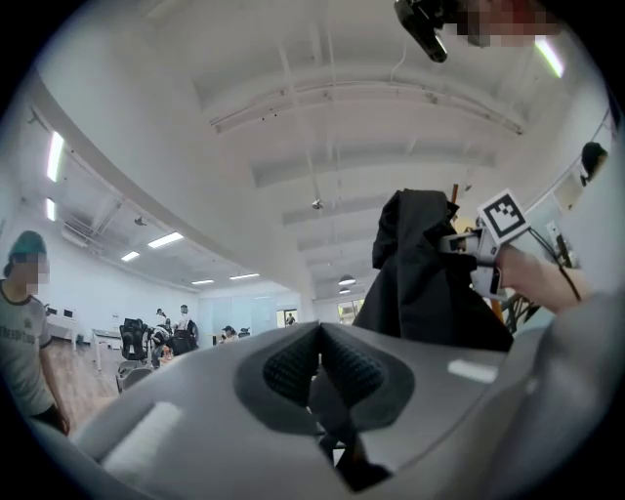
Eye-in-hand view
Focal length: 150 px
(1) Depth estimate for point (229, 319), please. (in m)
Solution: Point (229, 319) sits about 4.854 meters away.
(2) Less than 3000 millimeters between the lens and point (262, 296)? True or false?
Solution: False.
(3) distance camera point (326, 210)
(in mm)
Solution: Maybe 3728 millimeters.
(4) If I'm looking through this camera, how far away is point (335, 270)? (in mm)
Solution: Approximately 6655 millimeters.
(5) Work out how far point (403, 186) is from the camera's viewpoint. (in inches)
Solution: The depth is 126.2 inches.
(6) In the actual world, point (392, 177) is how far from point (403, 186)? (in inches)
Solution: 21.8 inches or so.
